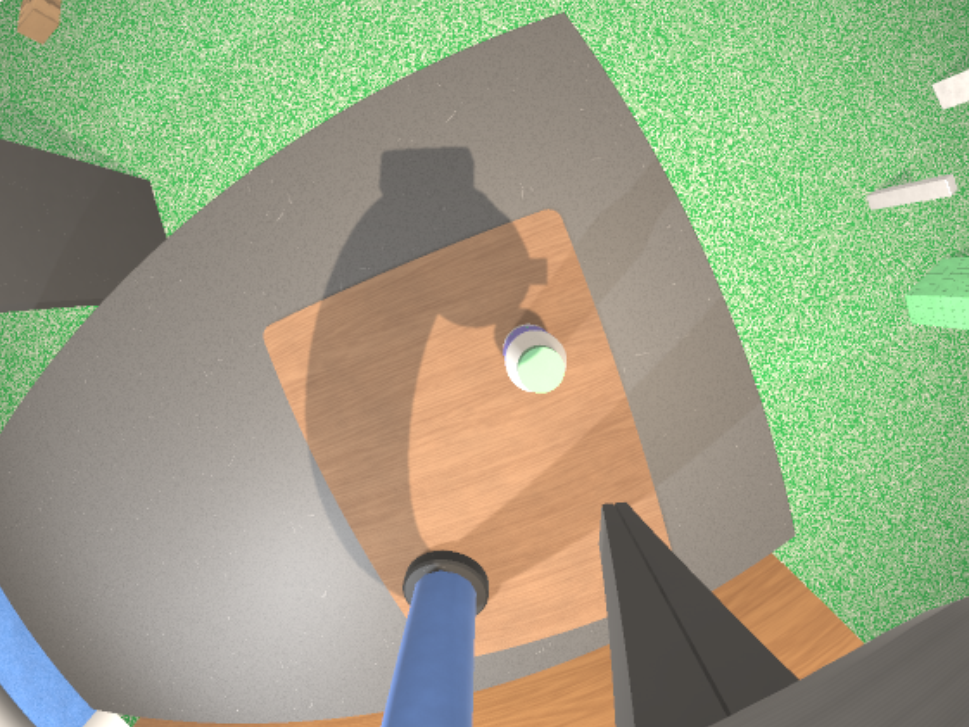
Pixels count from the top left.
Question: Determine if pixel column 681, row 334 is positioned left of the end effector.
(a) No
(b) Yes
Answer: (a)

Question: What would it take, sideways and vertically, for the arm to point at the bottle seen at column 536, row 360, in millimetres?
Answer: left: 5 millimeters / up: 14 millimeters

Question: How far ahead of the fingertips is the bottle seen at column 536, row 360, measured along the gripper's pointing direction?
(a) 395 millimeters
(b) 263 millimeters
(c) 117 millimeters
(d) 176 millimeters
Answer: (d)

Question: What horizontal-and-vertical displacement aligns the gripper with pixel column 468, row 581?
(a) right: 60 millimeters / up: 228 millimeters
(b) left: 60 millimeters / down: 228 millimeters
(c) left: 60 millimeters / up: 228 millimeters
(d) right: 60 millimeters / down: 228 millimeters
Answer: (b)

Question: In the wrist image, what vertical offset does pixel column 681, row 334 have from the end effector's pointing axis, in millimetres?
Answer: up: 18 millimeters

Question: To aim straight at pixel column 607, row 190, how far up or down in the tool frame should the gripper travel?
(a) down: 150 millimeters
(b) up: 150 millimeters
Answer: (b)

